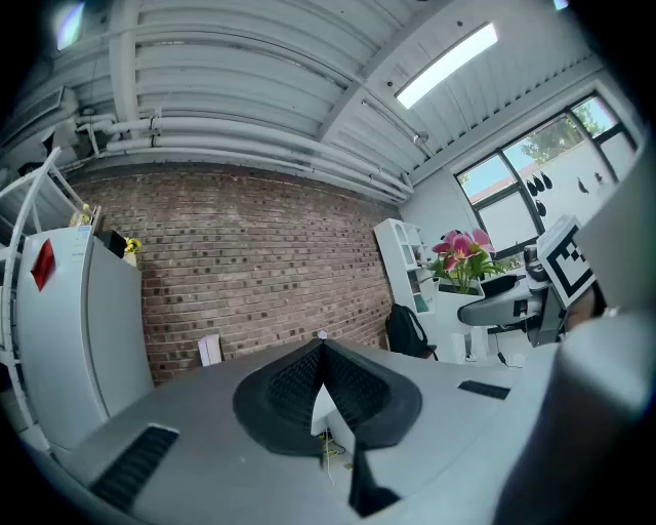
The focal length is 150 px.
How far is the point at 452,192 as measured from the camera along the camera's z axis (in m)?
2.03

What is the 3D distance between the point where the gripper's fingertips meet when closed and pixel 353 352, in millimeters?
23

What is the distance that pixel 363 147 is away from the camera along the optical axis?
5.887 feet

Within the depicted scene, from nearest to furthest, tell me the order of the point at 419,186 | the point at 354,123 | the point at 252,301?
the point at 252,301
the point at 354,123
the point at 419,186

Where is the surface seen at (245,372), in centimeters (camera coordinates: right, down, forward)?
(-4.1, 5.5, 6.3)

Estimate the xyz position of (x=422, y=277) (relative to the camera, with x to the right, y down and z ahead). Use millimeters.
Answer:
(1462, 222, 2135)

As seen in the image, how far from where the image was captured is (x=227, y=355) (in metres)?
0.80

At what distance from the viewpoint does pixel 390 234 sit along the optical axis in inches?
70.58

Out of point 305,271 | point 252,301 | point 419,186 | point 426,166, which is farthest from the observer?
point 419,186

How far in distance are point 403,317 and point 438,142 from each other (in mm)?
2753

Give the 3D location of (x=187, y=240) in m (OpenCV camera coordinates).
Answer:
(-0.976, -0.157, 0.859)

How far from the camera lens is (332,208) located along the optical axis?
1.76 m

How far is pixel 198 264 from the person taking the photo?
0.87 meters

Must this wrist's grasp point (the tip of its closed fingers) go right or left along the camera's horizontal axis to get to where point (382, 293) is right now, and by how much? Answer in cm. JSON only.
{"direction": "right", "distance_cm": 66.5}

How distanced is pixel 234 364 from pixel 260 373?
0.064 feet

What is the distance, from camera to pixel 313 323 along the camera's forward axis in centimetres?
120.5

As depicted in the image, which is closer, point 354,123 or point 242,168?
point 242,168

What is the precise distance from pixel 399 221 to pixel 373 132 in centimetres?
122.7

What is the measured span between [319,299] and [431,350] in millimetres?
1243

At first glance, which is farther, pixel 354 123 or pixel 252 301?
pixel 354 123

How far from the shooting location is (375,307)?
5.417ft

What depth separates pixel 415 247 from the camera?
6.741ft

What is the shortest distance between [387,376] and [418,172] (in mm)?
3349

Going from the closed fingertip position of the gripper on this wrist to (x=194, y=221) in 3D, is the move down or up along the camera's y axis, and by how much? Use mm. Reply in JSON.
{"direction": "up", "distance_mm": 355}

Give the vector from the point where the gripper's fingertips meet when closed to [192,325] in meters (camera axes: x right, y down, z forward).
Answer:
(-0.849, 0.340, 0.636)

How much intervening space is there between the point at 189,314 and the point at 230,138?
137.3cm

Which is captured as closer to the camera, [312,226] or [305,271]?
[305,271]
